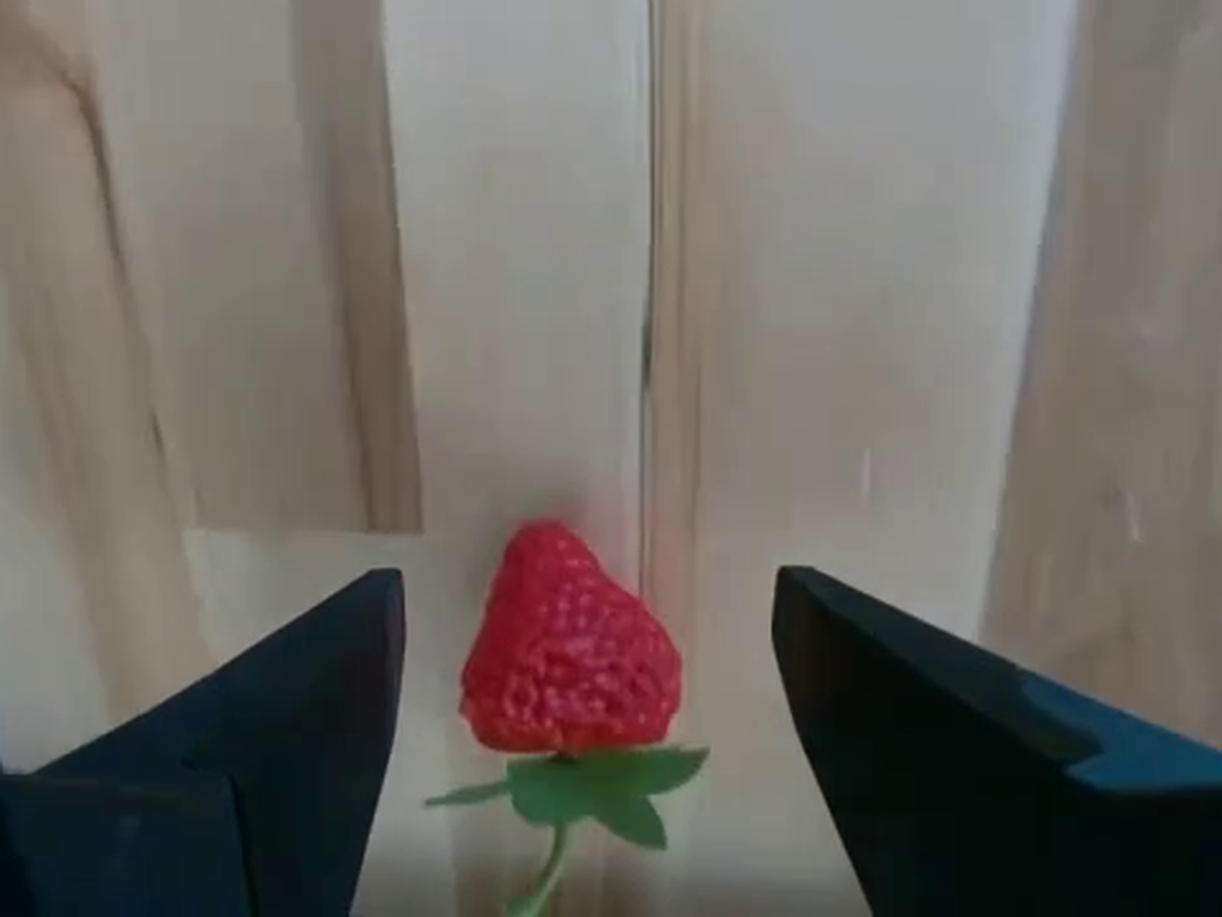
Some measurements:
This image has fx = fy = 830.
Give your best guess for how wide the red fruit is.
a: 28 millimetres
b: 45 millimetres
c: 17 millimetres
a
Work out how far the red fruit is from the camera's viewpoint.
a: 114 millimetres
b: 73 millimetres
a
